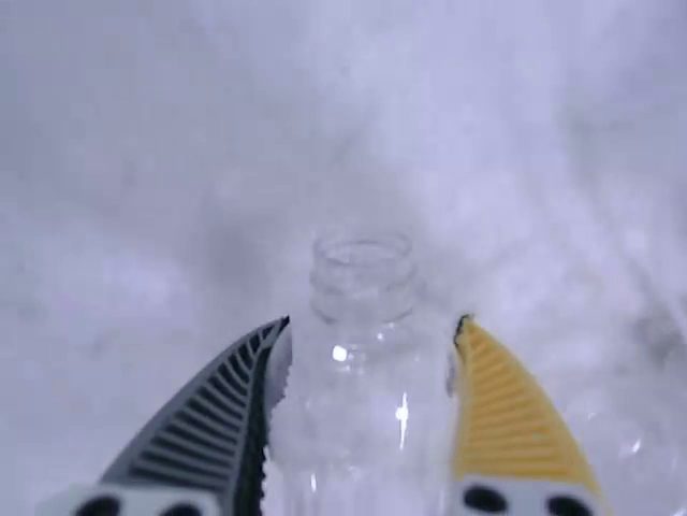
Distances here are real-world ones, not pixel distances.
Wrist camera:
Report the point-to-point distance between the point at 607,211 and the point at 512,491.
0.106 m
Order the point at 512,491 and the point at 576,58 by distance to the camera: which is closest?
The point at 512,491
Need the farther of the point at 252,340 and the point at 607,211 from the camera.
The point at 607,211
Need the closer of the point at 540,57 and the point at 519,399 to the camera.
The point at 519,399
